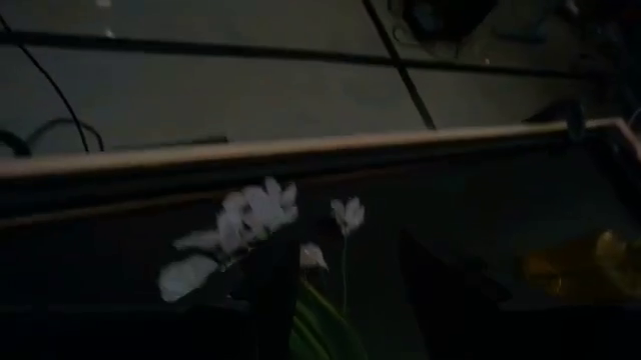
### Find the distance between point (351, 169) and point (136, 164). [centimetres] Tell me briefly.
The straight-line distance between point (351, 169) and point (136, 164) is 16.7 cm.

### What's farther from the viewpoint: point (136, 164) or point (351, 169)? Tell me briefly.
Given point (136, 164) and point (351, 169), the farther one from the lens is point (351, 169).

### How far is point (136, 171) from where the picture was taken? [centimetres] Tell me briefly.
Looking through the camera, point (136, 171) is about 21.1 cm away.

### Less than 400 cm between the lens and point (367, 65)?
yes

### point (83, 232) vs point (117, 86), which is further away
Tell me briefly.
Of the pair point (83, 232) and point (117, 86), the one farther out is point (117, 86).

